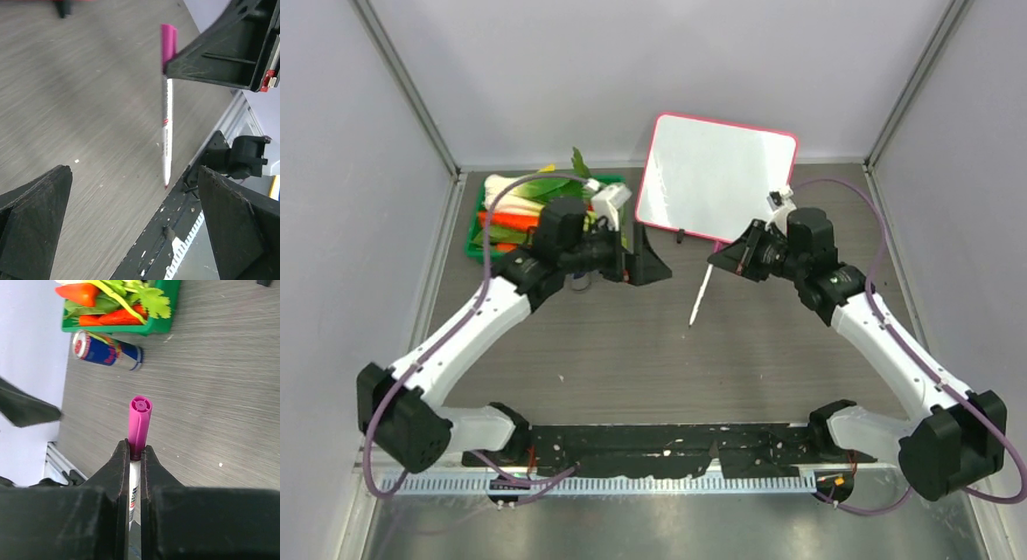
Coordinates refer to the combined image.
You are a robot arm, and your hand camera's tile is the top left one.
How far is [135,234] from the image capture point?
43.0cm

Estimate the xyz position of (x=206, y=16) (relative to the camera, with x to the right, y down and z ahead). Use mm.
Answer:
(186, -348, 640)

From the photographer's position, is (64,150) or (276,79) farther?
(64,150)

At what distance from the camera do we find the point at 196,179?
0.54 metres

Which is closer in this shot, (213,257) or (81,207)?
(81,207)

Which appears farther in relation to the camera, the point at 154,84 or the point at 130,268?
the point at 154,84

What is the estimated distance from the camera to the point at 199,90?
613 mm

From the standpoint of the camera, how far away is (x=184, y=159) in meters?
0.54

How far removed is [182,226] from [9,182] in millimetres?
361

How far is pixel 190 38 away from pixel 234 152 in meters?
0.34

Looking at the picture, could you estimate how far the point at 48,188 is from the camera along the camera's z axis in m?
0.11

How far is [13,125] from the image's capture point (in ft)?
1.08

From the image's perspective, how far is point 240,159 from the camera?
1.535ft

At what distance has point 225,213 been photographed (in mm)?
103

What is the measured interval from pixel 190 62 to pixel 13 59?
0.27m

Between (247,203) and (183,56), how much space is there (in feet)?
0.51

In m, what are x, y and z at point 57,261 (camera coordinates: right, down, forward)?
(-0.124, 0.183, 0.340)
